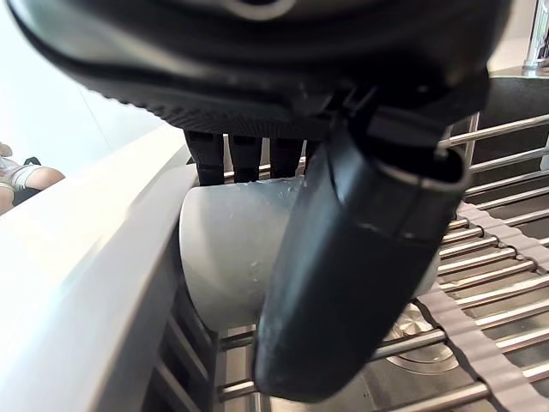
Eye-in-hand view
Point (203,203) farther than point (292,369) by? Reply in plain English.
I'd say 3.8 centimetres.
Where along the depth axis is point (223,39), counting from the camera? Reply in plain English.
Around 4.2 centimetres.
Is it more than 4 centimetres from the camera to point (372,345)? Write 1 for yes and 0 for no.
1
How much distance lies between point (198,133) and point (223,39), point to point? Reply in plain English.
Around 5.6 centimetres, point to point.
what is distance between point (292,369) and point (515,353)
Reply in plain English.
About 8.9 centimetres apart.
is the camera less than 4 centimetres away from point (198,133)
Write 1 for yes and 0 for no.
0
